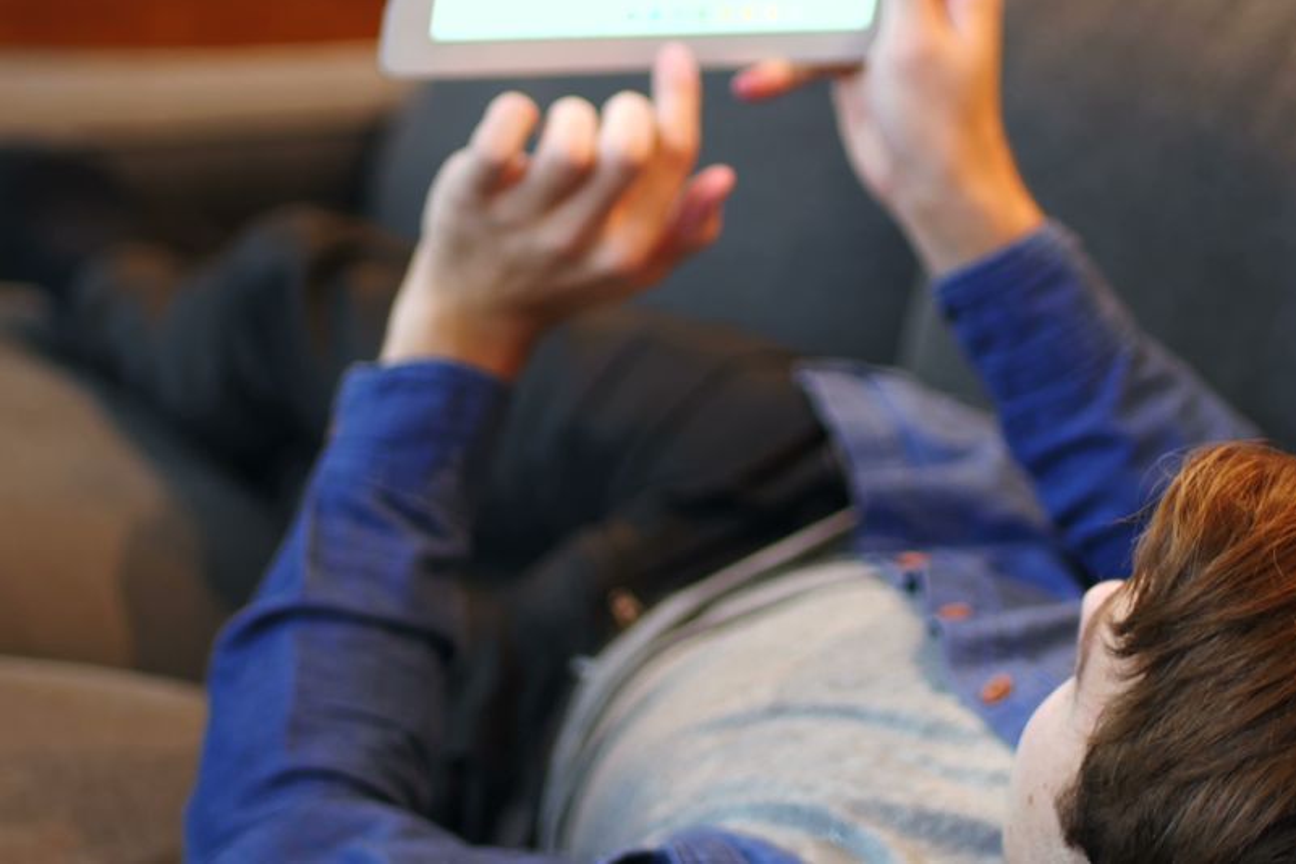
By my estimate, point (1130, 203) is 1.45 m from the camera.
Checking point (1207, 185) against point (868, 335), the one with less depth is point (1207, 185).
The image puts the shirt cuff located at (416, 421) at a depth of 1.35 m.
